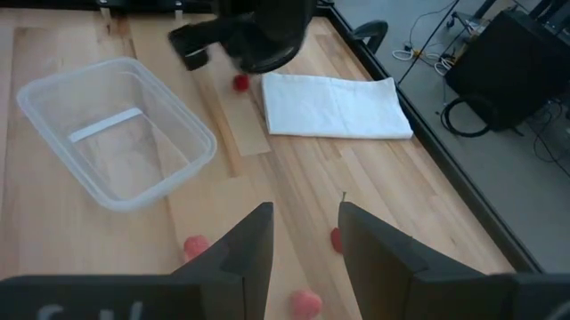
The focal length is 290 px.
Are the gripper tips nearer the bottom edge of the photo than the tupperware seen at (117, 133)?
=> Yes.
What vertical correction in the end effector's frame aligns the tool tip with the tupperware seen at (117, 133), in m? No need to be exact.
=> 0.03m down.
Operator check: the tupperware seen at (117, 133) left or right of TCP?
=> Left.
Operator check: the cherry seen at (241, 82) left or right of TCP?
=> Left.
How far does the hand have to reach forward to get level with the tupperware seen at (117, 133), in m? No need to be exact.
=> Approximately 0.22m.
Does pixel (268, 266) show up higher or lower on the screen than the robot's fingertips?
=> Lower.
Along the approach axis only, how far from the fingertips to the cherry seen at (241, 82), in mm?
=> Approximately 342mm.
